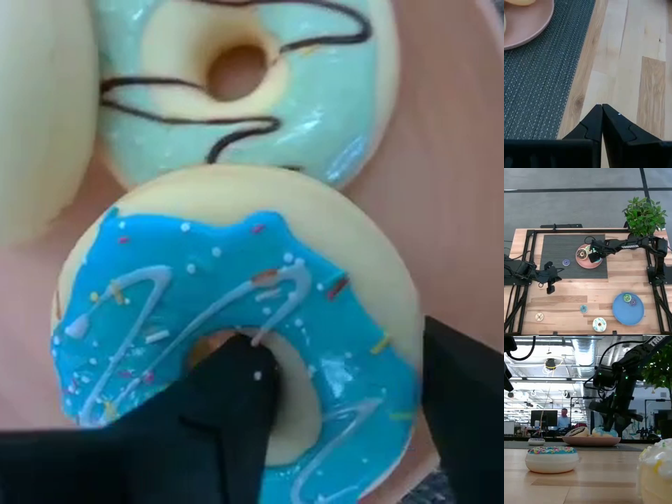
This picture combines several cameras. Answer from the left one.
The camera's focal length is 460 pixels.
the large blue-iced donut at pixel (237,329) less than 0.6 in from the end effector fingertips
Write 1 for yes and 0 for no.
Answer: 0
